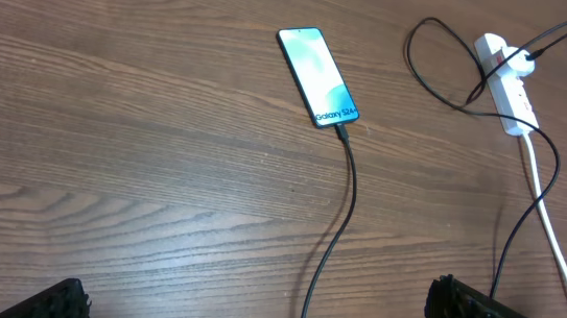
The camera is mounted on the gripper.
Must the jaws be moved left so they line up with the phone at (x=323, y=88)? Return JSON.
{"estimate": false}
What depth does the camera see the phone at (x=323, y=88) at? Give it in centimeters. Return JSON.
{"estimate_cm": 47.2}
